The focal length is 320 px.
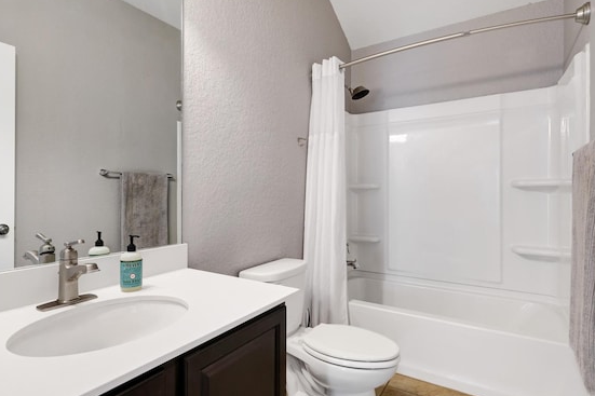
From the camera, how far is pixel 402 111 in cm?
271

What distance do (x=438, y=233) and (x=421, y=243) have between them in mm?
150

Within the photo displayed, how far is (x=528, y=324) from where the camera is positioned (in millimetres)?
2170

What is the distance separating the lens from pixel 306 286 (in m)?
2.09

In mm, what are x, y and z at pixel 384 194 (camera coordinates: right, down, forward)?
(734, -28, 2792)

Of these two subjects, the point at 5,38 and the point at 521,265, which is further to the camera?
the point at 521,265

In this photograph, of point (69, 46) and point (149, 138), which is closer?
point (69, 46)

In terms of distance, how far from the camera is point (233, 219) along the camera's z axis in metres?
1.66

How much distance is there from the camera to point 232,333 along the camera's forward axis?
0.83 meters

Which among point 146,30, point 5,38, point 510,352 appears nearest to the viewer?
point 5,38

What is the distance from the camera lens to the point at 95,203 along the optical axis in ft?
3.58

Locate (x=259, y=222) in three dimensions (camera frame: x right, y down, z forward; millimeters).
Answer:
(-222, 142, 1841)

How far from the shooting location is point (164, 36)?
132 centimetres

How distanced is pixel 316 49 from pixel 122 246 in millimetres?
1954

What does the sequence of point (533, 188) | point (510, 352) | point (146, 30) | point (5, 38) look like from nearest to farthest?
point (5, 38), point (146, 30), point (510, 352), point (533, 188)

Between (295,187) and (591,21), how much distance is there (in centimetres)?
170

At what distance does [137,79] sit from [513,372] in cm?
230

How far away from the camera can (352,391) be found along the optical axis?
4.41 ft

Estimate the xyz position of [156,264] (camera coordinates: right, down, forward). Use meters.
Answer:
(-0.56, 0.27, 1.25)

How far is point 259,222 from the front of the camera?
1.84 meters

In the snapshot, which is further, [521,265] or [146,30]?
[521,265]

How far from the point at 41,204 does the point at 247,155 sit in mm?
979

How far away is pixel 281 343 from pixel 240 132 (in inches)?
42.5
